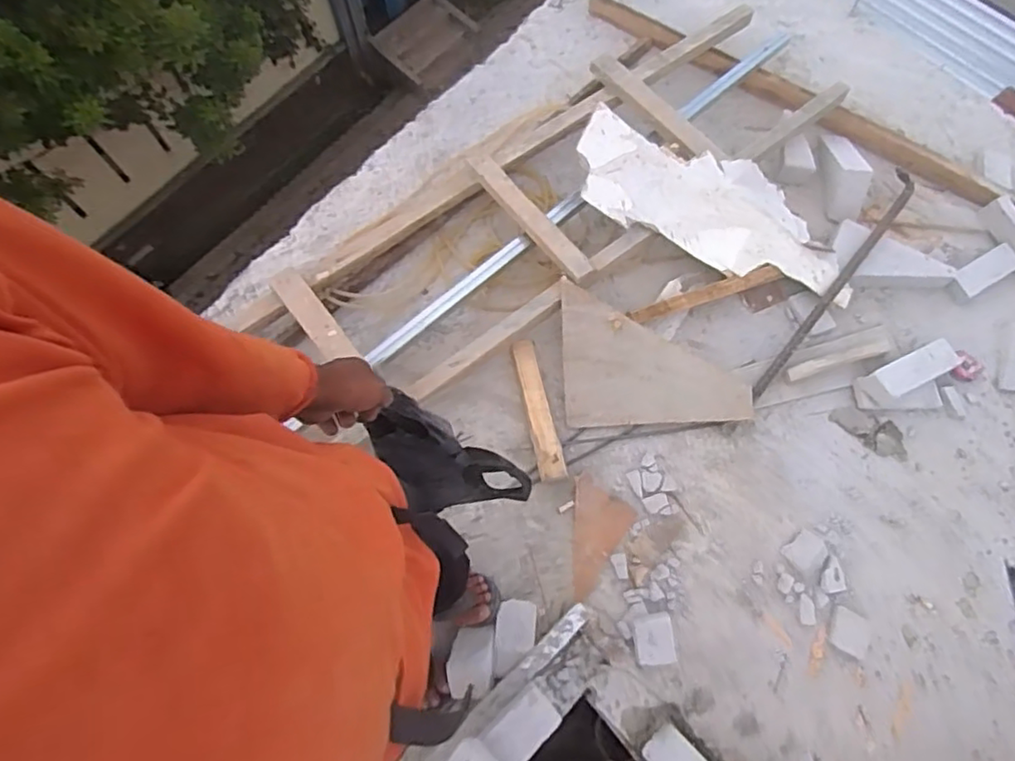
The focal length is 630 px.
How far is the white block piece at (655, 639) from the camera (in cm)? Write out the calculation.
Edge pixels: (649, 614), (658, 666)
Physical span ≈ 10.4 cm
Apparent span = √((658 − 649)² + (666 − 614)²) = 53 px
Depth = focal length × physical span ÷ apparent span = 630 × 10.4 ÷ 53 = 123.6 cm
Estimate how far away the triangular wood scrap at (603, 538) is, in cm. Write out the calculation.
Edge pixels: (585, 475), (581, 602)
Physical span ≈ 26.2 cm
Apparent span = √((585 − 581)² + (602 − 475)²) = 127 px
Depth = focal length × physical span ÷ apparent span = 630 × 26.2 ÷ 127 = 130.0 cm
